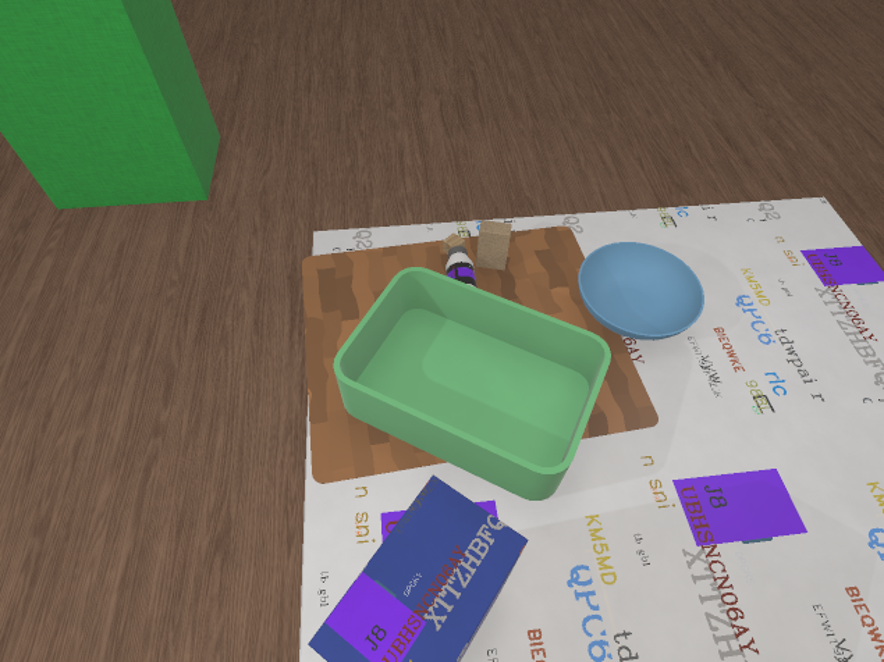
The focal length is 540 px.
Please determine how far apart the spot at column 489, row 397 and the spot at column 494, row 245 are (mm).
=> 236
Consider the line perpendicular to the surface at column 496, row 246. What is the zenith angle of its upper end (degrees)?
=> 90
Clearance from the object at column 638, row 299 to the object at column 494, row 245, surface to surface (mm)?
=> 109
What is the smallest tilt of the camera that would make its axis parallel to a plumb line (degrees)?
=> 36
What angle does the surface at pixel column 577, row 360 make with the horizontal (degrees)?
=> 90
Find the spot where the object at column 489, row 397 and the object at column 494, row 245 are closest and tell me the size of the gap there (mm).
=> 107
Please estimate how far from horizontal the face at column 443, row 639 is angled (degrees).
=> 0
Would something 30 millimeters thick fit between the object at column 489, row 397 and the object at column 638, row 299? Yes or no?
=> yes
